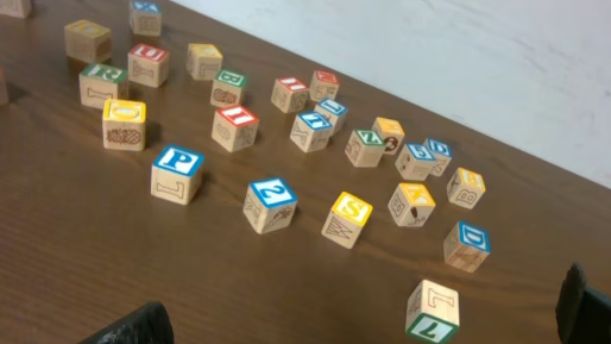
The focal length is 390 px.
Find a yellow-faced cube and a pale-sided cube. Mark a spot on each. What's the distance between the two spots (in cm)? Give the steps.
Yellow-faced cube: pixel (351, 211), depth ≈ 31.9 cm
Pale-sided cube: pixel (271, 199), depth ≈ 29.7 cm
Gap across the image ≈ 6.2 cm
Depth gap = 31.9 − 29.7 = 2.2 cm
Total distance = √(gap across the image² + depth gap²) = √(6.2² + 2.2²) = 6.6 cm
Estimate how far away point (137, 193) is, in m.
0.296
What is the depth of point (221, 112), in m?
0.357
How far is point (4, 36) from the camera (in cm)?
37.9
